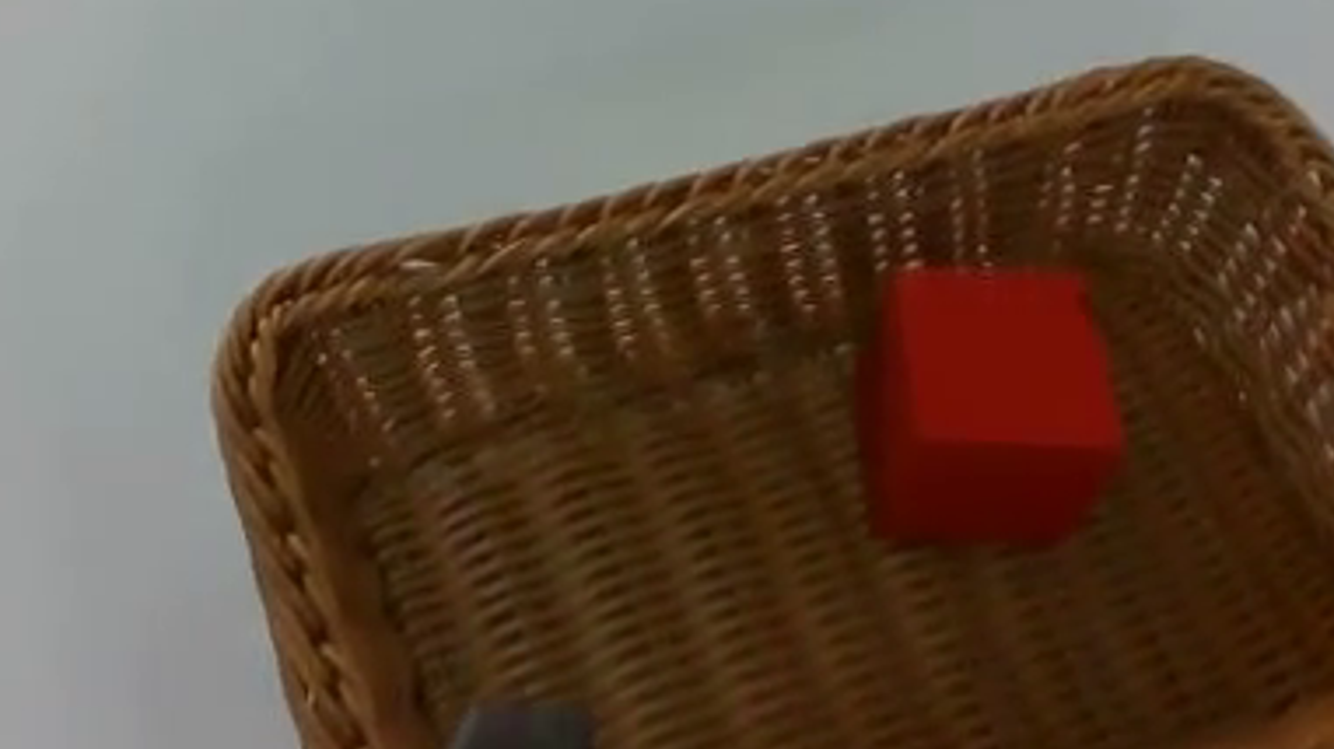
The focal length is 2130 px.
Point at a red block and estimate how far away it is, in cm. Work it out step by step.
Location: (989, 411)
Edges: (990, 271), (990, 540)
Size in the image = 540 - 271 = 269 px
Real size ≈ 6.7 cm
Distance = focal length · real size / size in the image = 2130 · 6.7 / 269 = 53.1 cm
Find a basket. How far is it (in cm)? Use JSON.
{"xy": [537, 449], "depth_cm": 53.5}
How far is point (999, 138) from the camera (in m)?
0.541
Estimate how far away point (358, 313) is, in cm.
49.9
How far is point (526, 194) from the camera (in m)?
0.592
